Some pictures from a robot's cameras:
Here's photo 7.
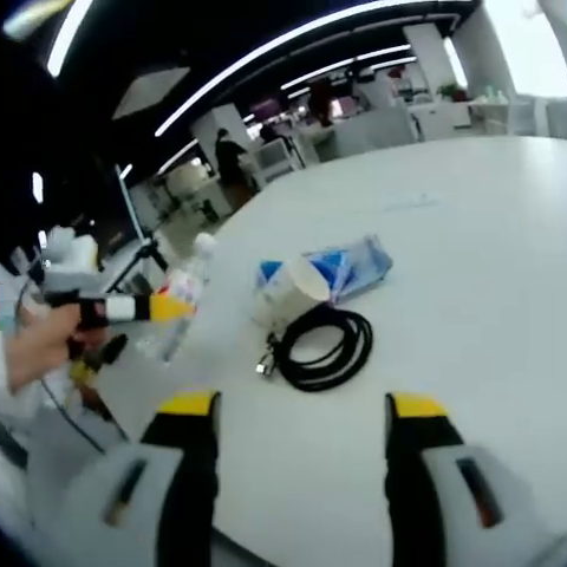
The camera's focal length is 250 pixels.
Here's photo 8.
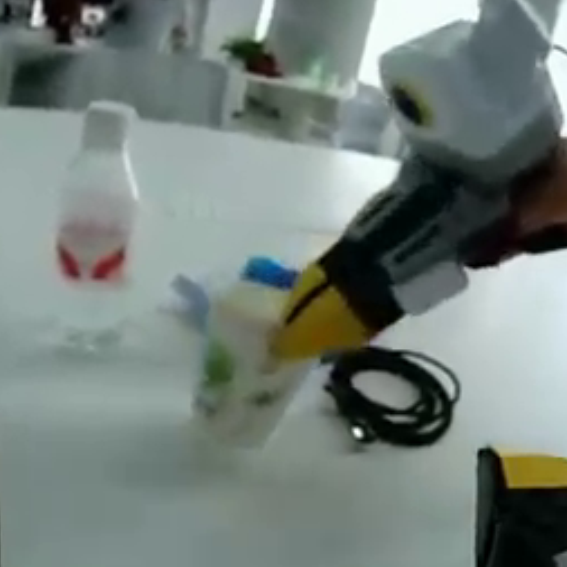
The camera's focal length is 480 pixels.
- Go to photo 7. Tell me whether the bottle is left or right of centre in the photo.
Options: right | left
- left
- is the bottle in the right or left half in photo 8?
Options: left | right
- left
